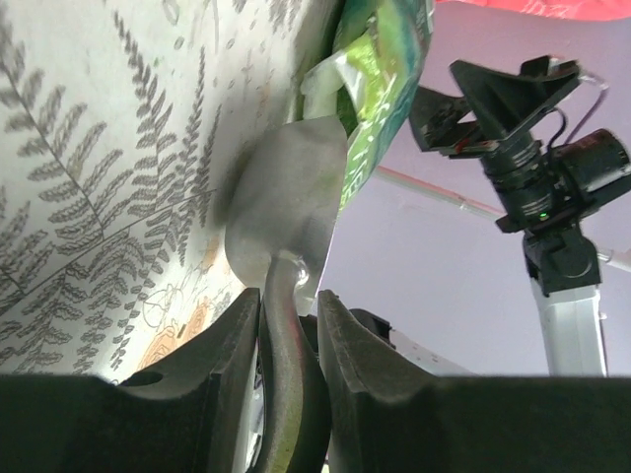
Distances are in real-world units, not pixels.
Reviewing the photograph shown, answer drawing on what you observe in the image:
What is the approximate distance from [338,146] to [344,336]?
0.090 meters

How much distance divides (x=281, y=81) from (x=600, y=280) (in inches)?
16.80

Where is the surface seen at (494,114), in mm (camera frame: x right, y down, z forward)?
(159, -109, 385)

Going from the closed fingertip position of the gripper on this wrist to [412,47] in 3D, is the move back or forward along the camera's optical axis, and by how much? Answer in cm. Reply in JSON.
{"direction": "forward", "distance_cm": 16.5}

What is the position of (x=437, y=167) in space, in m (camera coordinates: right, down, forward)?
(0.230, -0.132, 0.816)

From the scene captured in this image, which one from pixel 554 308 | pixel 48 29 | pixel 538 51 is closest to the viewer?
pixel 48 29

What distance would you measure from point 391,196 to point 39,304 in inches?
31.14

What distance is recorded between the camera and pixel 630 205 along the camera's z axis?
2.560ft

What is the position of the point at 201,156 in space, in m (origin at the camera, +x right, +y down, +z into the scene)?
(-0.040, -0.028, 0.145)

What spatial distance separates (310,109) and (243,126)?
101 millimetres

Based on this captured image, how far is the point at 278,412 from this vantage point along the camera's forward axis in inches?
3.85

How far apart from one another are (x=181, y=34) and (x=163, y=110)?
2.0 centimetres

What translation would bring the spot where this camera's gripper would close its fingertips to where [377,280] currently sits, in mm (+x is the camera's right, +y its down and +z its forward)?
(135, 70, 733)

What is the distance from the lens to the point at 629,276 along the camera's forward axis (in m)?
0.823

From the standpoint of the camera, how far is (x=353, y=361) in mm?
83

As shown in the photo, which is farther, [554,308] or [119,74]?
[554,308]

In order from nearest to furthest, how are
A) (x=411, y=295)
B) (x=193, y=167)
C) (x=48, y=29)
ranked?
(x=48, y=29) → (x=193, y=167) → (x=411, y=295)

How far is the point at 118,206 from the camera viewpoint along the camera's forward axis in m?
0.102

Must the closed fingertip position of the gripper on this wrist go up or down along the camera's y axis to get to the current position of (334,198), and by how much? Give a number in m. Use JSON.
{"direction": "up", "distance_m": 0.034}

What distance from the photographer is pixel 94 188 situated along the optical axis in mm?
89

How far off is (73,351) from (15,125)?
0.195 ft

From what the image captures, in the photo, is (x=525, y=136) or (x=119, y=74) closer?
(x=119, y=74)

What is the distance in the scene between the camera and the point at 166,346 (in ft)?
0.548

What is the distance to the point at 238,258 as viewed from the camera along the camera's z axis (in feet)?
0.524

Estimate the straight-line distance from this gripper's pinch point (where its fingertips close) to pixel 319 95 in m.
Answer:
0.155

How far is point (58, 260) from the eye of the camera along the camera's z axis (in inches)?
3.33

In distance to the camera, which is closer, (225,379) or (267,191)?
(225,379)
